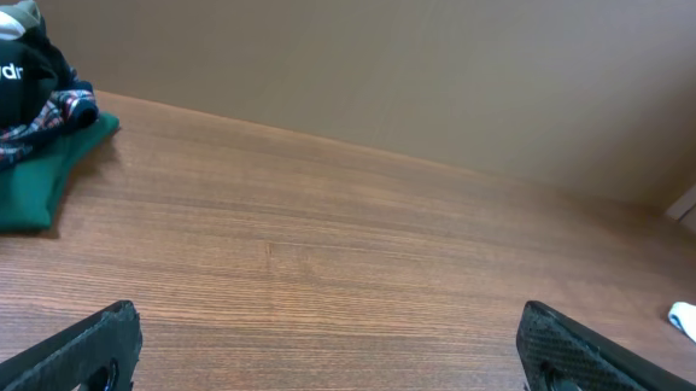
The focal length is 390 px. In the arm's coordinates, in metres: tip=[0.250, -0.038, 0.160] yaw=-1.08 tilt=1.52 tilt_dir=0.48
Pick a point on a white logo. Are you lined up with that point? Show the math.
White logo: at (0, 73)
Where the gripper would land if lowered vertically: below the picture
Offset right in the picture ≈ -0.241 m
Offset up in the picture ≈ 0.228 m
Picture right, in the arm's axes = (cos(yaw), sin(yaw)) = (cos(-1.08), sin(-1.08)) = (0.471, -0.882)
Picture up, in the arm's axes = (-sin(yaw), cos(yaw)) = (0.882, 0.471)
Move = offset right × picture right + offset up × picture up = -0.241 × (0.471, -0.882) + 0.228 × (0.882, 0.471) = (0.088, 0.320) m
Target = tip + move = (0.250, -0.038) + (0.088, 0.320) = (0.338, 0.282) m
Distance to move = √(0.088² + 0.320²) = 0.332 m
Lined up (within 0.02 m)? 0.332 ≥ 0.02, so no
